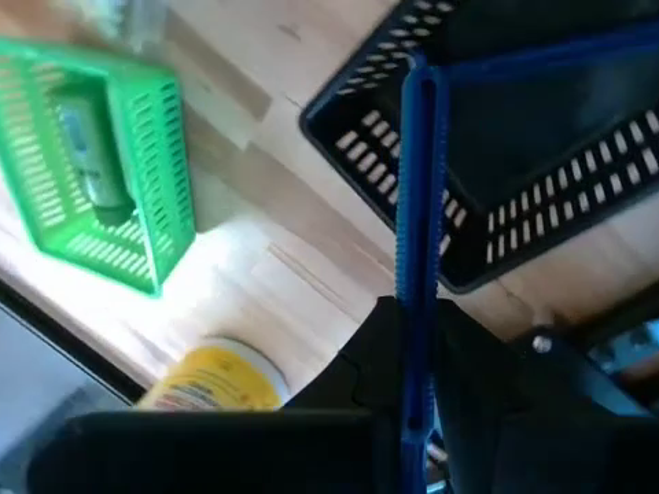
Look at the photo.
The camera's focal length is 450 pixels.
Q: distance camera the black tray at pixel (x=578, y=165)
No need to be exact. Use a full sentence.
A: The distance between the lens and the black tray at pixel (x=578, y=165) is 19 cm.
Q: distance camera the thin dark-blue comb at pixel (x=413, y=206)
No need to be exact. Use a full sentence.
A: The distance between the lens and the thin dark-blue comb at pixel (x=413, y=206) is 9 cm.
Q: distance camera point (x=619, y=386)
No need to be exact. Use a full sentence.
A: The distance between the lens and point (x=619, y=386) is 23 cm.
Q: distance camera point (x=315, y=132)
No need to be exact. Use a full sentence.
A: The distance between the lens and point (x=315, y=132) is 20 cm.
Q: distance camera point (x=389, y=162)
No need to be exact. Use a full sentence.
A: The distance between the lens and point (x=389, y=162) is 21 cm.
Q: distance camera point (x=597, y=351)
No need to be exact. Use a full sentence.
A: The distance between the lens and point (x=597, y=351) is 22 cm.
